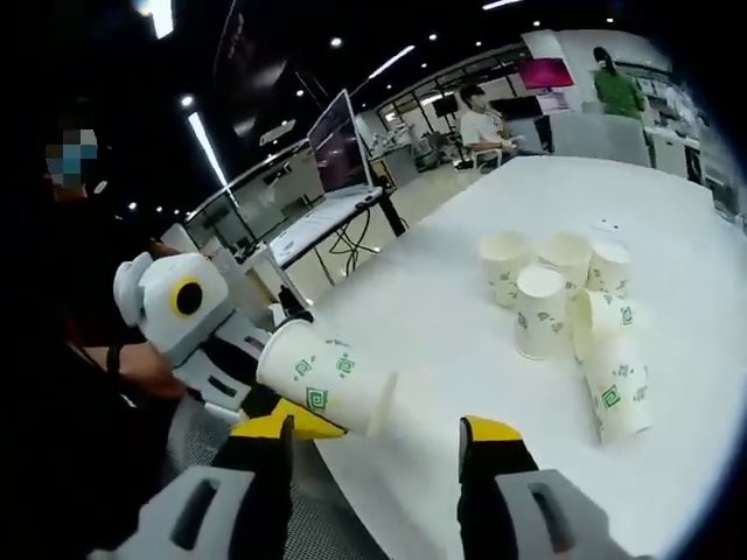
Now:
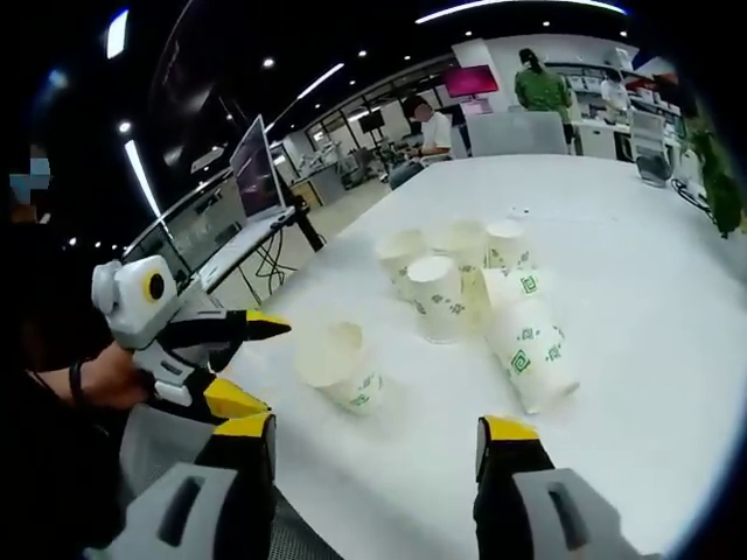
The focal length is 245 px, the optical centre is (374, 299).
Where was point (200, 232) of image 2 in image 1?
[266, 202]
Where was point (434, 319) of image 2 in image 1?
[534, 334]
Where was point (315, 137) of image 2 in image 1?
[387, 117]
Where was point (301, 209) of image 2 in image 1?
[386, 190]
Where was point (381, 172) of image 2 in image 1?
[455, 157]
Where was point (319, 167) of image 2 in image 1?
[392, 147]
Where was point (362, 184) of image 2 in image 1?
[435, 169]
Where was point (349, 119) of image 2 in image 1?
[422, 102]
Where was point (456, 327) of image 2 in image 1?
[552, 345]
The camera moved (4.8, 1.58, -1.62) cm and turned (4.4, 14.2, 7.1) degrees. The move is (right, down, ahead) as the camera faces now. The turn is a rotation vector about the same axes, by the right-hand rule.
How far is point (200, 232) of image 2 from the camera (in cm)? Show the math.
Match in image 1: (266, 202)
Lens distortion: too large to triangulate
Depth ≈ 410.5 cm
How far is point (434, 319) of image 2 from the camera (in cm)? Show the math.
Match in image 1: (534, 334)
Lens distortion: too large to triangulate
Depth ≈ 26.3 cm
